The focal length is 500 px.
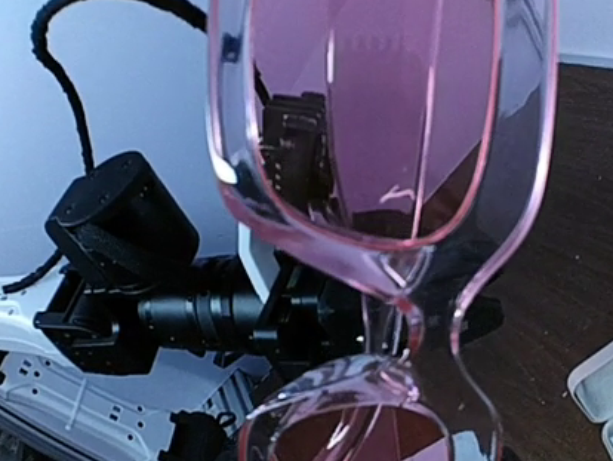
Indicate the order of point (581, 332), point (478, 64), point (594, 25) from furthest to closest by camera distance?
point (594, 25)
point (581, 332)
point (478, 64)

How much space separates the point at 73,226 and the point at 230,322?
3.68 inches

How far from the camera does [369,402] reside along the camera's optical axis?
0.240 ft

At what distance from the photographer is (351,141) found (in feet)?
0.23

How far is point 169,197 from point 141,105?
392mm

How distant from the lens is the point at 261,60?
0.07 m

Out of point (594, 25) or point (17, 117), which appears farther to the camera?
point (594, 25)

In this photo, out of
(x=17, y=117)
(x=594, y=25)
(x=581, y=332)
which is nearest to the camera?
(x=581, y=332)

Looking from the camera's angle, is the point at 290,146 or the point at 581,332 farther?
the point at 581,332

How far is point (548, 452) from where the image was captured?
1.208ft

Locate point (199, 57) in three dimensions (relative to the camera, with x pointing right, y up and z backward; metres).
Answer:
(-0.137, 0.214, -0.594)

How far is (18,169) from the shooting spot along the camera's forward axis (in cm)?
57.5

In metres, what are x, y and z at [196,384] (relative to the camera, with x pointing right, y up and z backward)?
(-0.181, -0.248, -0.777)

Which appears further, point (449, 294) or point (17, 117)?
point (17, 117)

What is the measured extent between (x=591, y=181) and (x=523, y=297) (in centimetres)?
16.4

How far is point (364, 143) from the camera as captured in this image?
0.226 feet

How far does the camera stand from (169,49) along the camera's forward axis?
579 mm

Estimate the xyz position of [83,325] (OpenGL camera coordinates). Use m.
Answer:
(-0.140, -0.060, -0.292)

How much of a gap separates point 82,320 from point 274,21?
0.28 meters

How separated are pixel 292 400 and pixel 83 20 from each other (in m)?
0.59

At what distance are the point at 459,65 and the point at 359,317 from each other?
6.16 inches

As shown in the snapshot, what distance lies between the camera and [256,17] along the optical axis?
0.211 feet

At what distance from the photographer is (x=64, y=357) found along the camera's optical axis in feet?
1.04
